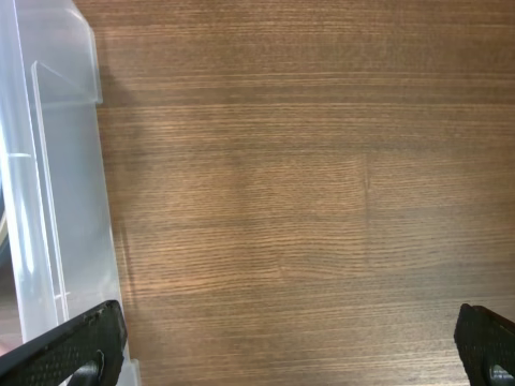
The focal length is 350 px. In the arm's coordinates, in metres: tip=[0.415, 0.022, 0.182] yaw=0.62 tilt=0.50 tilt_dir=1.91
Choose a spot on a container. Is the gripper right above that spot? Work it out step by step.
Container: pixel (39, 39)
Going straight down, the gripper lands at: (266, 245)
Gap right in the picture ≈ -0.115 m
Gap up in the picture ≈ 0.111 m
Picture right, in the arm's axes = (cos(yaw), sin(yaw)) = (cos(0.62), sin(0.62)) = (0.814, 0.581)
Picture up, in the arm's axes = (-sin(yaw), cos(yaw)) = (-0.581, 0.814)
Move = gap right · picture right + gap up · picture up = -0.115 · (0.814, 0.581) + 0.111 · (-0.581, 0.814) = (-0.158, 0.024) m
New position = tip + move = (0.415, 0.022) + (-0.158, 0.024) = (0.257, 0.046) m
Length of the move = √((-0.158)² + 0.024²) = 0.160 m
Lined up (within 0.02 m)? 0.160 ≥ 0.02, so no
